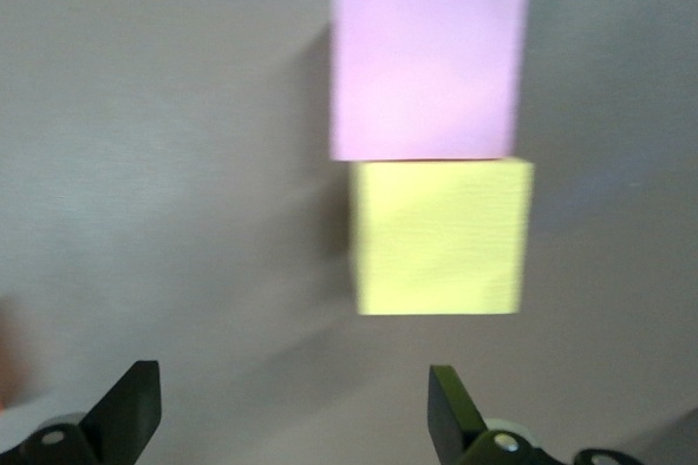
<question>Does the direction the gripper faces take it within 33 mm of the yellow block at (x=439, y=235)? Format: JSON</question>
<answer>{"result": false}</answer>
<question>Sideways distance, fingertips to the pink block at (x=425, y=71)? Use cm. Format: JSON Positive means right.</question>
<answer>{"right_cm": 4.6}</answer>
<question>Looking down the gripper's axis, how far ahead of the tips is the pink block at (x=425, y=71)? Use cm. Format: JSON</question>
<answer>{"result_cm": 0.5}</answer>
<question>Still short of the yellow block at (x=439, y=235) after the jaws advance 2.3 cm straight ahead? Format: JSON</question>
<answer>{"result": false}</answer>
